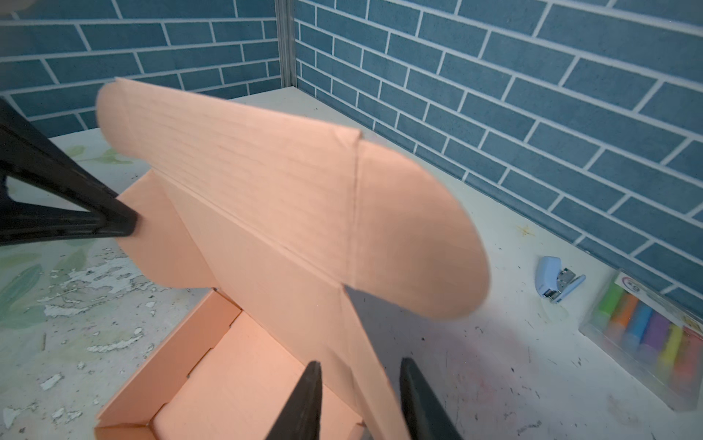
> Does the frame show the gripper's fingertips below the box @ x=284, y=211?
yes
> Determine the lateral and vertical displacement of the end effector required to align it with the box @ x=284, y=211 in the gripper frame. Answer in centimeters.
2 cm left, 6 cm up
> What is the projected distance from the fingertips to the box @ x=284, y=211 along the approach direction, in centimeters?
1 cm
